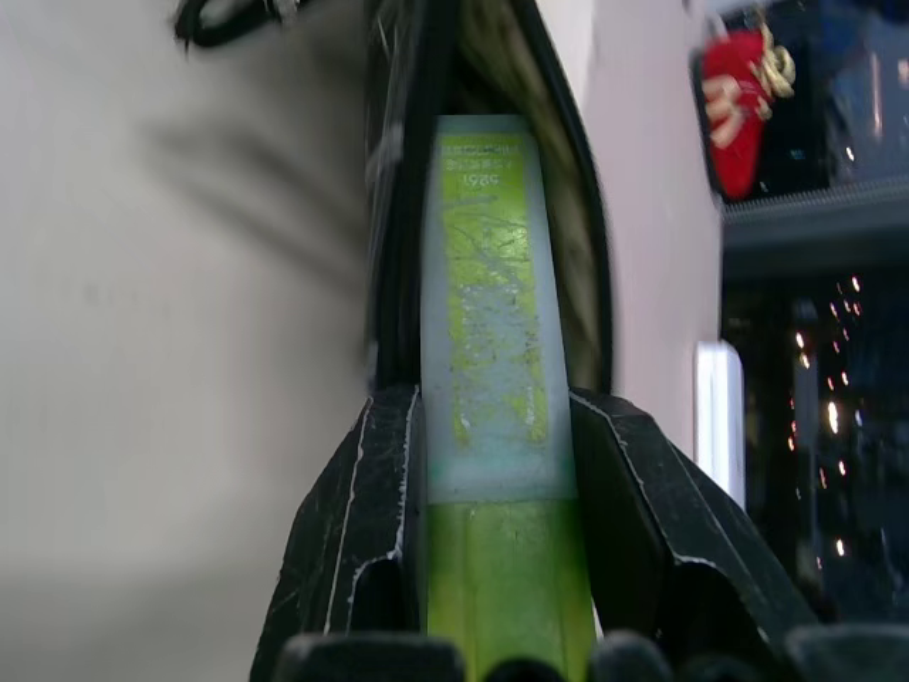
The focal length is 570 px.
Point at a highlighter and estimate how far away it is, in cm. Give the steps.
Pixel: (489, 370)
Endpoints: (423, 399), (568, 399)
Size in the image = 568 - 423 = 145 px
Real size ≈ 2.4 cm
Depth = focal length · real size / size in the image = 570 · 2.4 / 145 = 9.4 cm
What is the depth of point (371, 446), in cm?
7.7
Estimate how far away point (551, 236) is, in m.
0.111
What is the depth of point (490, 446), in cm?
9.1
